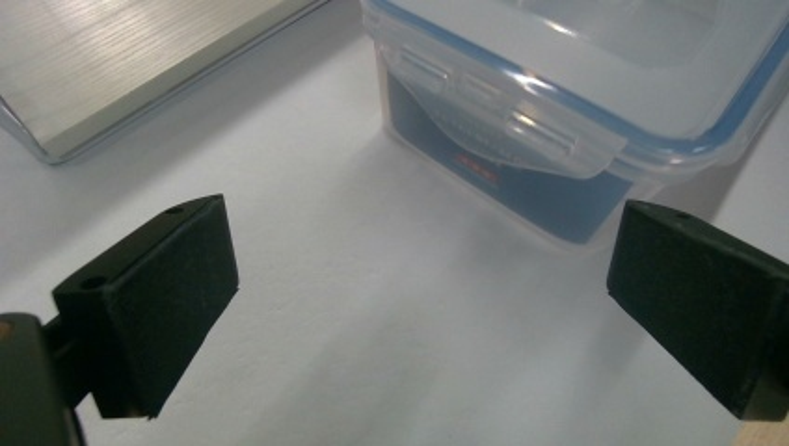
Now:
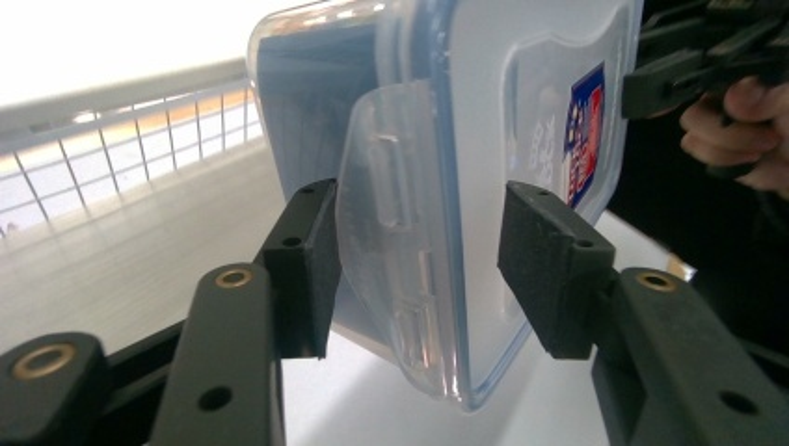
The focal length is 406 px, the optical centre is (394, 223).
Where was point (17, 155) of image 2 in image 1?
out of view
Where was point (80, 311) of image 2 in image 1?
[91, 28]
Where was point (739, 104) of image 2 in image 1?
out of view
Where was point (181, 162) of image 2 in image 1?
out of view
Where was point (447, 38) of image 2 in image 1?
moved
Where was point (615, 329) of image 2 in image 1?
on the gripper
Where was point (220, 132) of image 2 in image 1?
out of view
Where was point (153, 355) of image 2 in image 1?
on the gripper
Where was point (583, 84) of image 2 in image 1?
out of view
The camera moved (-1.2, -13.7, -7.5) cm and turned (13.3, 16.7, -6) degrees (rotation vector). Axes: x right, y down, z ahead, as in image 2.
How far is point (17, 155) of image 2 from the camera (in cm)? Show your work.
Same point in image 1: out of view, so can't triangulate
Depth ≈ 34.1 cm
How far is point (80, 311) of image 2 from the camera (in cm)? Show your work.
Same point in image 1: (91, 28)
Lens distortion: small
Corrected for the turn = (91, 28) rotated by (-13.3, -16.7, 6) degrees = (-75, 52)
Shift in y = 52 - 311 = -259 px
Pixels from centre = 52 - 223 = -171 px
Depth = (focal length · move down - pixels from centre · move ahead) / shift = (406 · (-13.7) - (-171) · (-7.5)) / (-259) = (-5562.2 - 1282.5) / (-259) = -6844.7 / (-259) = 26.4 cm
